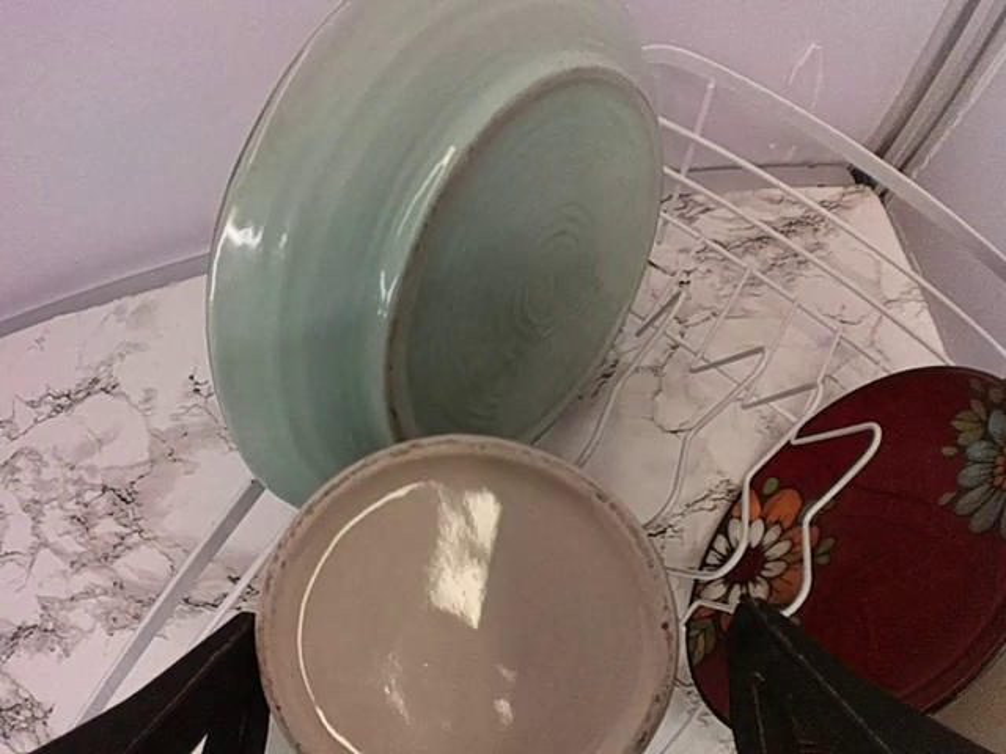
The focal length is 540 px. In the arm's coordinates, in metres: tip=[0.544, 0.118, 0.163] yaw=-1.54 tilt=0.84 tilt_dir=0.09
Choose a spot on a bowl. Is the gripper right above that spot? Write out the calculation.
Bowl: pixel (466, 597)
Where the gripper would land: (495, 647)
Error right in the picture ≈ -0.004 m
Error up in the picture ≈ 0.011 m
Picture right, in the arm's axes = (cos(yaw), sin(yaw)) = (cos(-1.54), sin(-1.54)) = (0.031, -1.000)
Picture up, in the arm's axes = (-sin(yaw), cos(yaw)) = (1.000, 0.031)
Move = error right × picture right + error up × picture up = -0.004 × (0.031, -1.000) + 0.011 × (1.000, 0.031) = (0.011, 0.004) m
Goal = tip + move = (0.544, 0.118) + (0.011, 0.004) = (0.555, 0.122) m
Length of the move = √(0.011² + 0.004²) = 0.012 m
Lined up (within 0.02 m)? 0.012 < 0.02, so yes
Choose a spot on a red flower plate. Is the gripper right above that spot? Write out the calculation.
Red flower plate: pixel (906, 603)
Where the gripper would land: (495, 647)
Error right in the picture ≈ 0.126 m
Error up in the picture ≈ -0.008 m (as if seen from straight overhead; perspective puts the point's pixel above the landing spot)
Picture right, in the arm's axes = (cos(yaw), sin(yaw)) = (cos(-1.54), sin(-1.54)) = (0.031, -1.000)
Picture up, in the arm's axes = (-sin(yaw), cos(yaw)) = (1.000, 0.031)
Move = error right × picture right + error up × picture up = 0.126 × (0.031, -1.000) + (-0.008) × (1.000, 0.031) = (-0.004, -0.126) m
Goal = tip + move = (0.544, 0.118) + (-0.004, -0.126) = (0.540, -0.008) m
Length of the move = √((-0.004)² + (-0.126)²) = 0.126 m
Lined up (within 0.02 m)? 0.126 ≥ 0.02, so no
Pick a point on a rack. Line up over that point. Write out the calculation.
Rack: pixel (585, 435)
Where the gripper would land: (495, 647)
Error right in the picture ≈ 0.036 m
Error up in the picture ≈ 0.083 m
Picture right, in the arm's axes = (cos(yaw), sin(yaw)) = (cos(-1.54), sin(-1.54)) = (0.031, -1.000)
Picture up, in the arm's axes = (-sin(yaw), cos(yaw)) = (1.000, 0.031)
Move = error right × picture right + error up × picture up = 0.036 × (0.031, -1.000) + 0.083 × (1.000, 0.031) = (0.084, -0.033) m
Goal = tip + move = (0.544, 0.118) + (0.084, -0.033) = (0.628, 0.085) m
Length of the move = √(0.084² + (-0.033)²) = 0.090 m
Already lined up (within 0.02 m)? 0.090 ≥ 0.02, so no
